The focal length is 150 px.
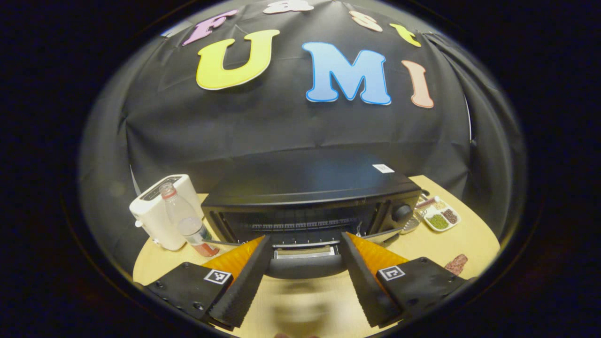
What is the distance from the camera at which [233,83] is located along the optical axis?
387 millimetres

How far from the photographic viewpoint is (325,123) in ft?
1.604

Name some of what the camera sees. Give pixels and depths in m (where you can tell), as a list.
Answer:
- wooden table [469,244]
- white toaster [162,218]
- black electric oven [310,192]: 0.195 m
- handle [303,266]: 0.132 m
- clear plastic bottle [187,223]

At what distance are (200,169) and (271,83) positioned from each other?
45.5 centimetres

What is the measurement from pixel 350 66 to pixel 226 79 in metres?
0.448

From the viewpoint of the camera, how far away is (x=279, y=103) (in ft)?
1.456

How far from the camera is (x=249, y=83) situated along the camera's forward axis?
15.66 inches

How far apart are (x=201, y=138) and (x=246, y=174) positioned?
0.344 meters

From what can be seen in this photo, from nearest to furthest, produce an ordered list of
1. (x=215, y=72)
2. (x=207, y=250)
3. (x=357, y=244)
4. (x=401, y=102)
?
(x=357, y=244) < (x=207, y=250) < (x=215, y=72) < (x=401, y=102)

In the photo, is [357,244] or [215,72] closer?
[357,244]

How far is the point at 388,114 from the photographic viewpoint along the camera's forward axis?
0.486m

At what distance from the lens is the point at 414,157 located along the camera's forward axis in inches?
22.72

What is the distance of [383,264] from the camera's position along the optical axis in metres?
0.074

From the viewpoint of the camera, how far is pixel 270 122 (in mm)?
468

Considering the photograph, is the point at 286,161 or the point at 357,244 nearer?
the point at 357,244

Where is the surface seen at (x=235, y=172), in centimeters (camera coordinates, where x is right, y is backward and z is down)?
(-13.8, -29.3, 0.1)

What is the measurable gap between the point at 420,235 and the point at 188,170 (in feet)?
2.862

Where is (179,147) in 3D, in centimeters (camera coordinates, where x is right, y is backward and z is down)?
(-48.8, -44.8, -11.5)
